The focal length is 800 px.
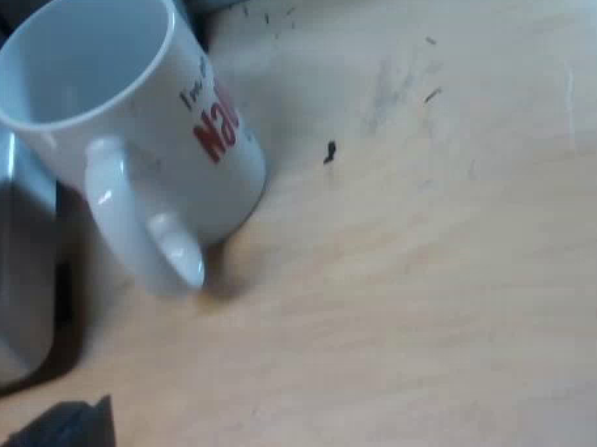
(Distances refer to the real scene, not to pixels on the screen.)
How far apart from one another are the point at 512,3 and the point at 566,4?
26 millimetres

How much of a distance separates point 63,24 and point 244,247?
12.0cm

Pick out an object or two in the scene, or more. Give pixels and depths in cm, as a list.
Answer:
- white mug [135,113]: 30.1 cm

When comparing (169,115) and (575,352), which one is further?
(169,115)

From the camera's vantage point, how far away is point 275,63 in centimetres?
42.4

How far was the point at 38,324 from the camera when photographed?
0.338 m

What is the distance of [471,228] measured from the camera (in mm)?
325

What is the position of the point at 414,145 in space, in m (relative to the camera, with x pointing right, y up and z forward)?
(0.052, 0.035, 0.361)

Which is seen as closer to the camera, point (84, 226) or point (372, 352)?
point (372, 352)

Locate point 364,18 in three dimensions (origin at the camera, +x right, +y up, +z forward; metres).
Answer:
(0.035, 0.106, 0.421)

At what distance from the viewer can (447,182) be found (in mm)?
343

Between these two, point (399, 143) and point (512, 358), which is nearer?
point (512, 358)

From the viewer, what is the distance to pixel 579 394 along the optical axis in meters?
0.272

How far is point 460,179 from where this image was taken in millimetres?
341

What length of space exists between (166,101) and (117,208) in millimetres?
47

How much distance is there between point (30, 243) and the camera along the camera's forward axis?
0.351 meters

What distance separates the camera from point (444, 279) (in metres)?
0.316

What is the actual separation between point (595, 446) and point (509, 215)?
10.1 cm
